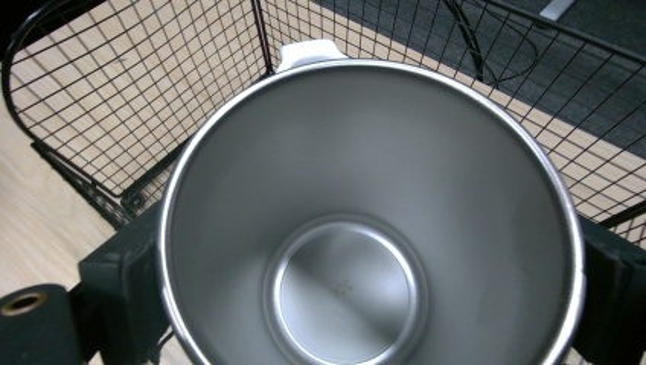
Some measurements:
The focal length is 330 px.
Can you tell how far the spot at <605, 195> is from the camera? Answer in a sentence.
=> The z-distance from the camera to the spot at <605, 195> is 28.7 centimeters.
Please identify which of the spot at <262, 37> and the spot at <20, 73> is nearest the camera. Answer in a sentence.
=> In the comparison between the spot at <262, 37> and the spot at <20, 73>, the closer to the camera is the spot at <262, 37>.
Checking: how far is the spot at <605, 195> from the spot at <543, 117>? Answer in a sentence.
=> From the spot at <605, 195> to the spot at <543, 117> it is 9.2 centimeters.
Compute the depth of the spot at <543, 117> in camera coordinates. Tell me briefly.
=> The spot at <543, 117> is at a depth of 33.2 centimeters.
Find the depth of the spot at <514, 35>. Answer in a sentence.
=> The spot at <514, 35> has a depth from the camera of 110.8 centimeters.
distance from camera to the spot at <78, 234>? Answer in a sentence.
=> Relative to the camera, the spot at <78, 234> sits at a depth of 28.5 centimeters.
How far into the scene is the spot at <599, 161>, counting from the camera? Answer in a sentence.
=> From where the picture was taken, the spot at <599, 161> is about 30.5 centimeters away.
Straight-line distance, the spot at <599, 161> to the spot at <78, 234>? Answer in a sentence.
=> distance from the spot at <599, 161> to the spot at <78, 234> is roughly 47.3 centimeters
